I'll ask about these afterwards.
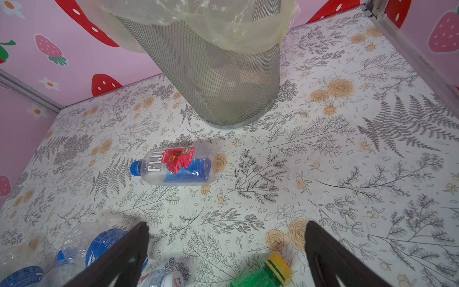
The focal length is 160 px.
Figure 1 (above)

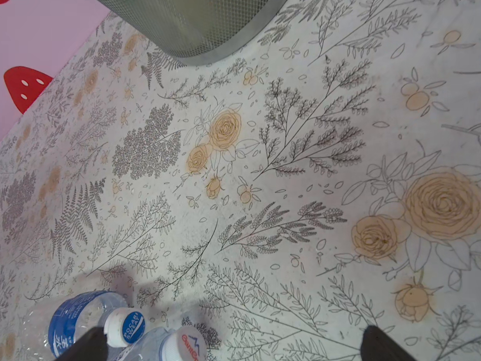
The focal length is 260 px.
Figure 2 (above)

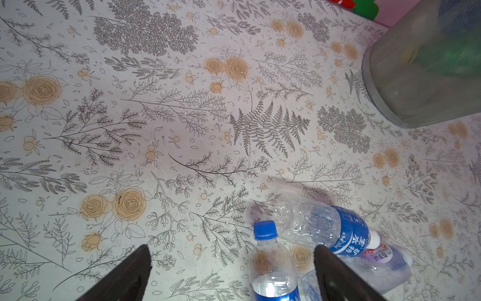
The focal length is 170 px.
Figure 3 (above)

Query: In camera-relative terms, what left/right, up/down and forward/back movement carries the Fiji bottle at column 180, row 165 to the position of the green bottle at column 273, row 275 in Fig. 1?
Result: 13.8 centimetres right, 11.9 centimetres down, 7.3 centimetres back
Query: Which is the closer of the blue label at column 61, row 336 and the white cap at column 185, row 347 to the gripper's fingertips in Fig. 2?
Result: The white cap
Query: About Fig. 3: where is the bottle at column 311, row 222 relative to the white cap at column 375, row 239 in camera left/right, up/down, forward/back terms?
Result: 10.9 centimetres left, 3.4 centimetres up, 3.3 centimetres back
